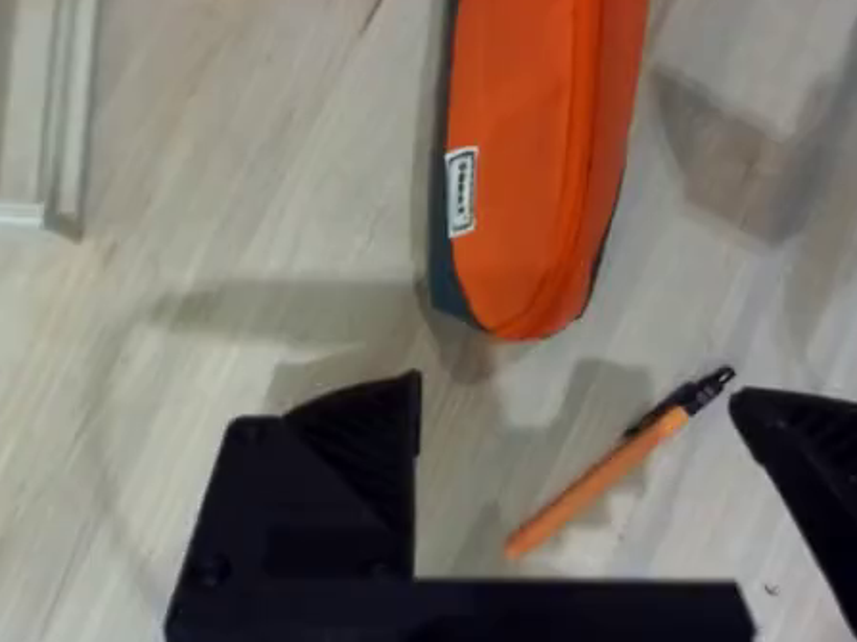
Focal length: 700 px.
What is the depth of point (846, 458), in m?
0.156
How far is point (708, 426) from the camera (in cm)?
35.9
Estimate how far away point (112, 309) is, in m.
0.331
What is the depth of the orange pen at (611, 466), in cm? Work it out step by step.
Actual size ≈ 14.5 cm
Edge pixels: (511, 556), (724, 366)
Size in the image = sqrt((724 - 511)^2 + (556 - 366)^2) = 285 px
Depth = focal length * actual size / size in the image = 700 * 14.5 / 285 = 35.6 cm
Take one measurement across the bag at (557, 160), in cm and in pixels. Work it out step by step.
Actual size ≈ 8.1 cm
Edge pixels: (438, 149), (623, 167)
Size in the image = sqrt((623 - 438)^2 + (167 - 149)^2) = 186 px
